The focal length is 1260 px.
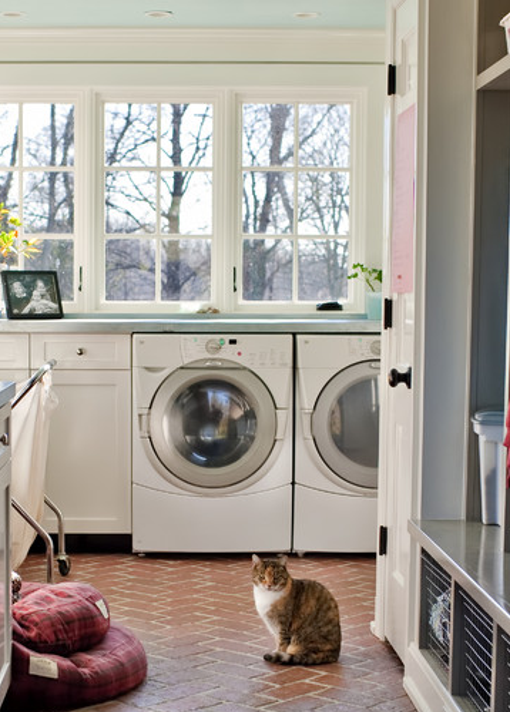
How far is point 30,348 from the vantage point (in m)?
5.75

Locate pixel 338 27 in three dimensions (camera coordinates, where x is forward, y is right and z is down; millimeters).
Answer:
(6387, 409, -1627)

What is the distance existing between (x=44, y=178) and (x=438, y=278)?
3.27m

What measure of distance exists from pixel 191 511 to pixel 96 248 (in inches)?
61.0

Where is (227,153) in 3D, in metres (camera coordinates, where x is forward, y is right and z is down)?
(6.52, -0.14, -1.04)

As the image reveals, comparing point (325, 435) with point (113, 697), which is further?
point (325, 435)

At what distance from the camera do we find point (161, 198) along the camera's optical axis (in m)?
6.52

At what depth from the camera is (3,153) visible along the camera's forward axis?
6.49 m

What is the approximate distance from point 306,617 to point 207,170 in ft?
9.99

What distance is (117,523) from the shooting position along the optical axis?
5.78 metres

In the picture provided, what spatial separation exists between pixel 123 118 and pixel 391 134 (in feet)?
8.16

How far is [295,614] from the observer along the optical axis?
413cm

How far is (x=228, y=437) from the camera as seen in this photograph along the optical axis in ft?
18.9

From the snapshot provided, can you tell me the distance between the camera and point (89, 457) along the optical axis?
5766 mm

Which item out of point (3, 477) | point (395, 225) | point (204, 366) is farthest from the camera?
point (204, 366)

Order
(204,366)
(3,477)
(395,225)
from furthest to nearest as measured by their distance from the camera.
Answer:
(204,366)
(395,225)
(3,477)

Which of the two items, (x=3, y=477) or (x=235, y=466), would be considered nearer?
(x=3, y=477)

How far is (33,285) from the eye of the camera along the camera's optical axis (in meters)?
6.13

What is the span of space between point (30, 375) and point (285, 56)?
2127mm

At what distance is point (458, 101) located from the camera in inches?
147

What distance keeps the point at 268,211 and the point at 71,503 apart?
1.86m

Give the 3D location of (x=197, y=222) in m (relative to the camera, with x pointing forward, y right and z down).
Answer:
(6.54, -0.30, -0.68)
